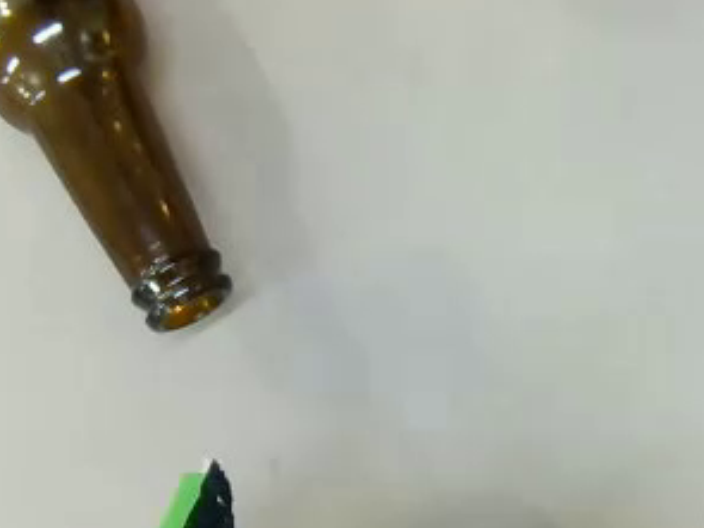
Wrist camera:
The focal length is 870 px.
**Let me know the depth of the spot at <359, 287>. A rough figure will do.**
~10 inches

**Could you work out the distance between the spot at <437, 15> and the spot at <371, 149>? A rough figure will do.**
~2 inches

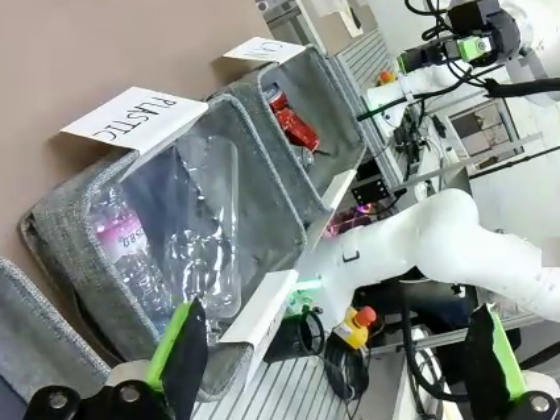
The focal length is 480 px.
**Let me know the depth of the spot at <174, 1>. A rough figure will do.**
~27 inches

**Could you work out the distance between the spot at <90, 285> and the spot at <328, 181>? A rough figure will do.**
~20 inches

